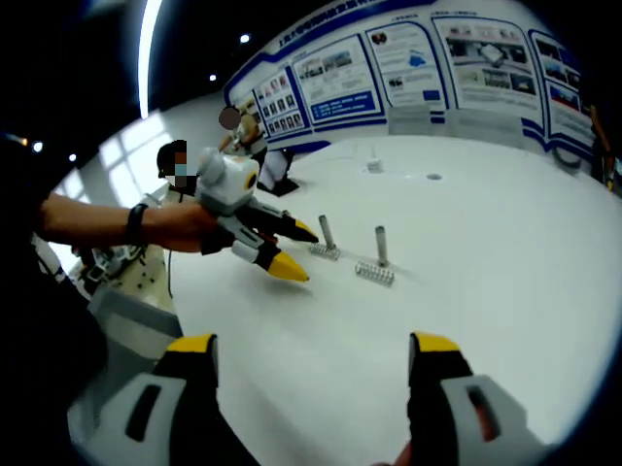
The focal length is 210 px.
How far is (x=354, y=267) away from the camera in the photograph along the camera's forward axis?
0.896 feet

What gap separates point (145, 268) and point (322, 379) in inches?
136.45

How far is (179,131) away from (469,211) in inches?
185.97

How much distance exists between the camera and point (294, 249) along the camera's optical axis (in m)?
0.34

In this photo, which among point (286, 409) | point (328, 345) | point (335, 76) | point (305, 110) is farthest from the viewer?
point (305, 110)

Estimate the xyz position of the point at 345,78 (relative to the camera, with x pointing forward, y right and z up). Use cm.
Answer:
(181.4, 36.5, 190.3)

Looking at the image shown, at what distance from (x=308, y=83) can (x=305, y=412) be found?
3.05m

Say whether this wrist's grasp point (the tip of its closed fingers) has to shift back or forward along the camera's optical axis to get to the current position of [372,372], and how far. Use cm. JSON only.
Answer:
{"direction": "forward", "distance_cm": 2.7}

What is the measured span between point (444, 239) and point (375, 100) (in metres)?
2.25

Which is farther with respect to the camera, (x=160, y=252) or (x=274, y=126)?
(x=274, y=126)

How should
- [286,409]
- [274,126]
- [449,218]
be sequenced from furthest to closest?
[274,126] > [449,218] > [286,409]

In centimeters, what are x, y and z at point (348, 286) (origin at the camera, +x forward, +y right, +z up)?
(24.7, 4.2, -5.8)

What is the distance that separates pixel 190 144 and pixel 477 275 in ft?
15.41

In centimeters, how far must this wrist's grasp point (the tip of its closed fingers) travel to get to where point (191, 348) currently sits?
8.1

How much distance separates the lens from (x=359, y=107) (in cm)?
200.3

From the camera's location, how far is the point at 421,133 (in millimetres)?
1482

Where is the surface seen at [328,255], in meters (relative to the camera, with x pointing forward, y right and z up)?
(0.307, 0.022, -0.023)

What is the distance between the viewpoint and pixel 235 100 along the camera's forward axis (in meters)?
3.29

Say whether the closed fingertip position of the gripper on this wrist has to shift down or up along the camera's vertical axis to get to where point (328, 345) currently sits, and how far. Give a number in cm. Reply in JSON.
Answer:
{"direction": "down", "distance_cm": 4.6}

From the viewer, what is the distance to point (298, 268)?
0.765 feet

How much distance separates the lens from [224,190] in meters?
0.21

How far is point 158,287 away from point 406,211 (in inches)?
98.01

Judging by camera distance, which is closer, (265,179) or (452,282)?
(452,282)

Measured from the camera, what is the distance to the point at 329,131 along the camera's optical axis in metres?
2.53

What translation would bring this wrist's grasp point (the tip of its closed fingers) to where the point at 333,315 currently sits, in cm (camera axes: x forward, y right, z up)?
(9.4, 1.8, -2.3)

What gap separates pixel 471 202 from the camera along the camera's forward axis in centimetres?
30.3
